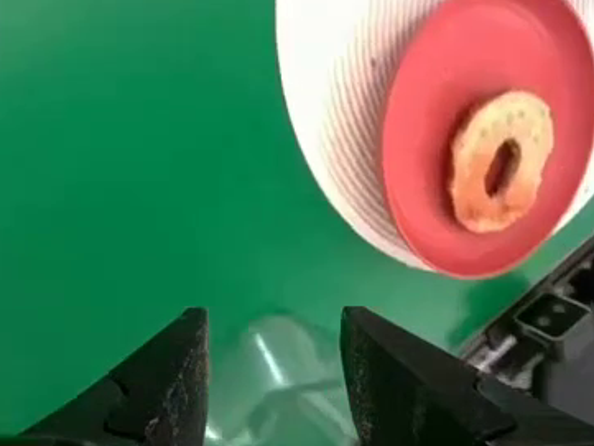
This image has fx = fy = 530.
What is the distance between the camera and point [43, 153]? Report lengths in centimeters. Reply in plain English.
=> Approximately 25.7 centimeters.
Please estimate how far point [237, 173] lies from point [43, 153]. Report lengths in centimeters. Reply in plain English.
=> About 11.1 centimeters.
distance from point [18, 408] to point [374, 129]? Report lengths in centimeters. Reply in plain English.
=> Approximately 27.7 centimeters.
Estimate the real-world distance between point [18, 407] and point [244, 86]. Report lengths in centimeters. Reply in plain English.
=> Estimated: 22.3 centimeters.
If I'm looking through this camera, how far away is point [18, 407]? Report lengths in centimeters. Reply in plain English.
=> 27.9 centimeters or so.
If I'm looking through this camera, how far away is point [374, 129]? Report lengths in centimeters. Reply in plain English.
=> I'd estimate 36.2 centimeters.
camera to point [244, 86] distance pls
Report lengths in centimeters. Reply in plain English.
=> It's about 30.7 centimeters away.
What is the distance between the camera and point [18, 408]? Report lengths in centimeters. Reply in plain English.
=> 27.9 centimeters.
